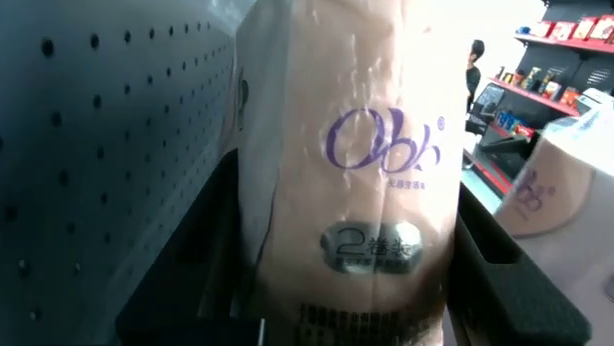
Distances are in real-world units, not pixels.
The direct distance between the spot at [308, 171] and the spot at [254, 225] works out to 1 inch.
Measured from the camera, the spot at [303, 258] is 3 inches away.
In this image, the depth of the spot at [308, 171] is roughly 3 inches.
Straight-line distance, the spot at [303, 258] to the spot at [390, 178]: 1 inch.
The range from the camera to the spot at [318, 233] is 3 inches.
